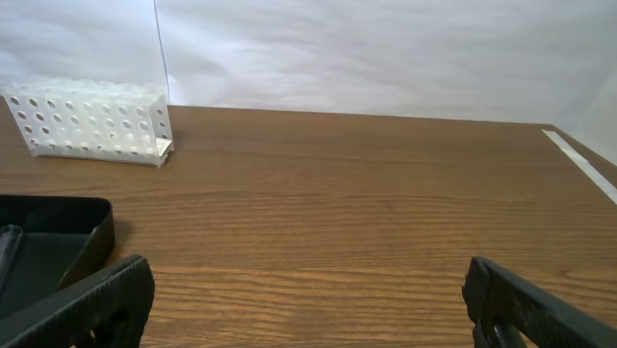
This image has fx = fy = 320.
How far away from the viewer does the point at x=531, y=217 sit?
407 mm.
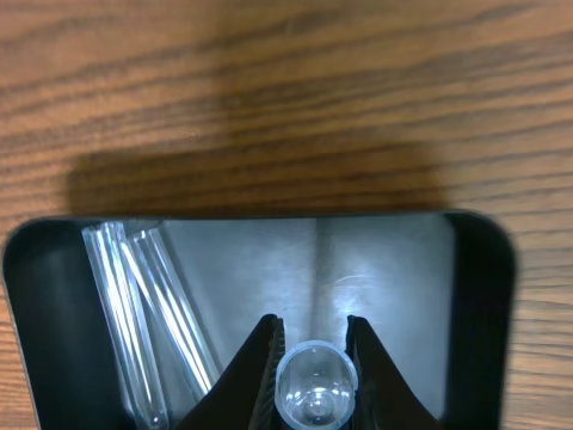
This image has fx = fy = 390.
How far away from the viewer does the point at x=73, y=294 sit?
175 mm.
